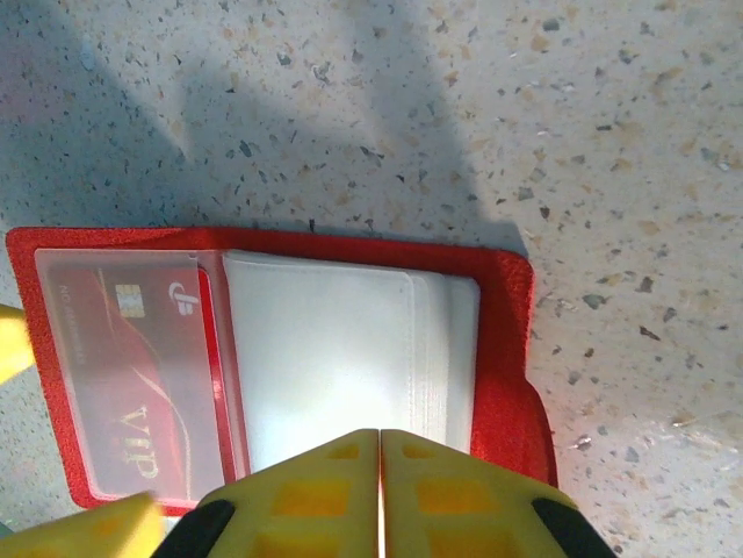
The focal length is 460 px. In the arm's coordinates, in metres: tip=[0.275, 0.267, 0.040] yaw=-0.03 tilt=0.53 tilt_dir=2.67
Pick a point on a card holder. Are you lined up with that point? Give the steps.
Card holder: at (506, 350)
Going straight down, the gripper lands at: (422, 403)
Offset right in the image ≈ 0.019 m
Offset up in the image ≈ 0.016 m
Image right, in the arm's axes = (cos(yaw), sin(yaw)) = (cos(-0.03), sin(-0.03)) = (1.000, -0.030)
Image up, in the arm's axes = (-sin(yaw), cos(yaw)) = (0.030, 1.000)
Move = offset right * image right + offset up * image up = 0.019 * (1.000, -0.030) + 0.016 * (0.030, 1.000) = (0.019, 0.015) m
New position = tip + move = (0.275, 0.267) + (0.019, 0.015) = (0.294, 0.282) m
Distance to move = sqrt(0.019^2 + 0.015^2) = 0.024 m
Lined up (within 0.02 m)? 0.024 >= 0.02, so no
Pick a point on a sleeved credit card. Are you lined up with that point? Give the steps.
Sleeved credit card: at (132, 383)
Going straight down, the gripper lands at: (422, 403)
Offset right in the image ≈ -0.098 m
Offset up in the image ≈ -0.011 m (measured parallel to the ground, though from here the point appears above the landing spot)
Image right, in the arm's axes = (cos(yaw), sin(yaw)) = (cos(-0.03), sin(-0.03)) = (1.000, -0.030)
Image up, in the arm's axes = (-sin(yaw), cos(yaw)) = (0.030, 1.000)
Move = offset right * image right + offset up * image up = -0.098 * (1.000, -0.030) + (-0.011) * (0.030, 1.000) = (-0.098, -0.008) m
New position = tip + move = (0.275, 0.267) + (-0.098, -0.008) = (0.177, 0.259) m
Distance to move = sqrt((-0.098)^2 + (-0.008)^2) = 0.098 m
Lined up (within 0.02 m)? 0.098 >= 0.02, so no
